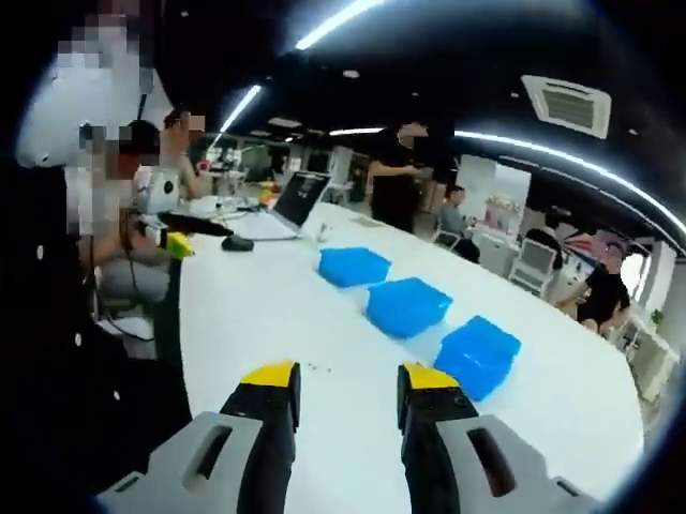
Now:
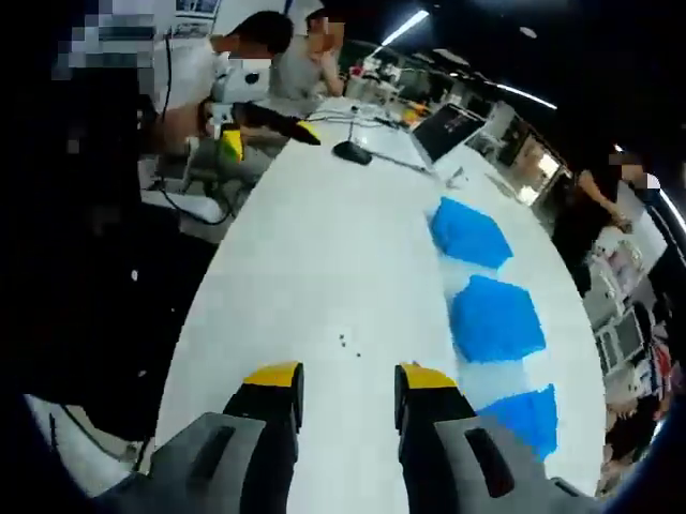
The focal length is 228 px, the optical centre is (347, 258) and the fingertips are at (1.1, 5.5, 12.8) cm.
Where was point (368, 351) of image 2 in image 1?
[335, 365]
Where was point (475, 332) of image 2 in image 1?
[392, 319]
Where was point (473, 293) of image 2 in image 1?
[376, 298]
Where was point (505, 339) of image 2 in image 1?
[416, 312]
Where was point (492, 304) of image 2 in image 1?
[394, 298]
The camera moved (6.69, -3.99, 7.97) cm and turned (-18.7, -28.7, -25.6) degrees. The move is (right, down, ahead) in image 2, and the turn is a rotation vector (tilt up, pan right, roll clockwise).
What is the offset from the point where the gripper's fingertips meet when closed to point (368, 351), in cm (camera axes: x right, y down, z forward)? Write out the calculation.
Same point in image 1: (335, 365)
Lens distortion: small
Without the rotation = (335, 365) rotated by (18.7, 28.7, 25.6) degrees = (419, 299)
Parallax in y = 299 - 351 = -52 px
Pixels from centre = 299 - 258 = 41 px
Depth = (focal length × move down - pixels from centre × move ahead) / parallax = (228 × (-3.99) - 41 × 7.97) / (-52) = (-909.72 - 326.77) / (-52) = -1236.49 / (-52) = 23.8 cm
Right of the camera ≈ 2.3 cm
Down from the camera ≈ 10.3 cm
From the fingertips = (right, down, depth) - fingertips = (2.3, 10.3, 23.8) - (1.1, 5.5, 12.8) = (1.2, 4.8, 11.0) cm
Between the fingers? no
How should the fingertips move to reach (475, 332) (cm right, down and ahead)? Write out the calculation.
Same point in image 1: (392, 319)
Lens distortion: too large to triangulate
Estimated depth ≈ 25.5 cm
Right of the camera ≈ 16.9 cm
Down from the camera ≈ 9.7 cm
From the fingertips = (right, down, depth) - fingertips = (16.9, 9.7, 25.5) - (1.1, 5.5, 12.8) = (15.8, 4.2, 12.7) cm
Between the fingers? no
